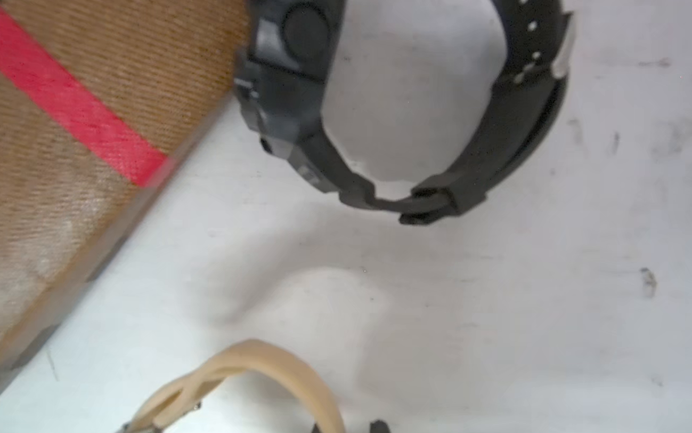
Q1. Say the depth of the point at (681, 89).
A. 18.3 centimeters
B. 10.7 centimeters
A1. B

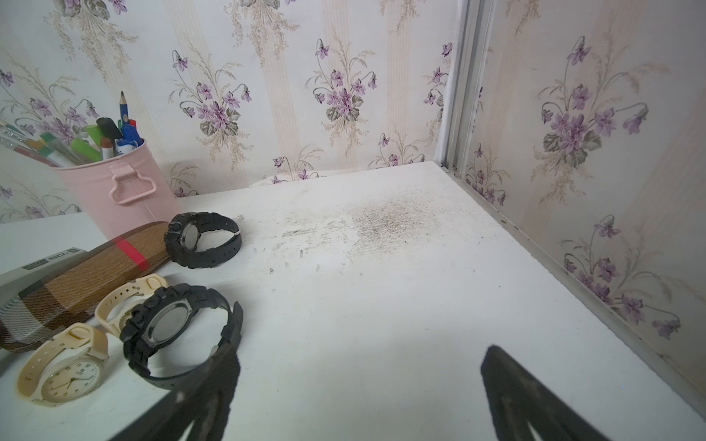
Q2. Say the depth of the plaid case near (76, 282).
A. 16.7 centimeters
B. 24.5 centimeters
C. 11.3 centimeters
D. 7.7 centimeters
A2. B

